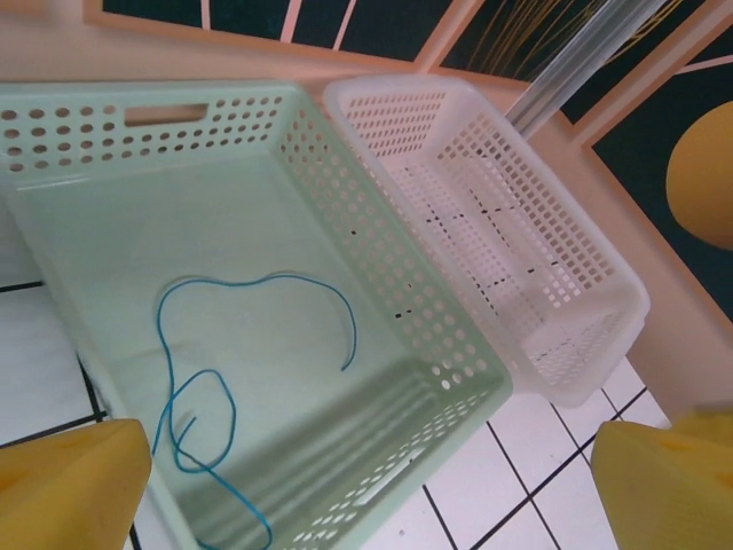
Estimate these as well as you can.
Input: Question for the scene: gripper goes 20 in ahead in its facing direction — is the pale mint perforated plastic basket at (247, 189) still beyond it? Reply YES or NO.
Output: NO.
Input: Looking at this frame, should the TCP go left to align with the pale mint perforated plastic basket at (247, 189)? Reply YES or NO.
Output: YES.
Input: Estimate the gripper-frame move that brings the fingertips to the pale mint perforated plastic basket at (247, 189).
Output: Left by 4.5 in; down by 1.7 in; forward by 13.9 in.
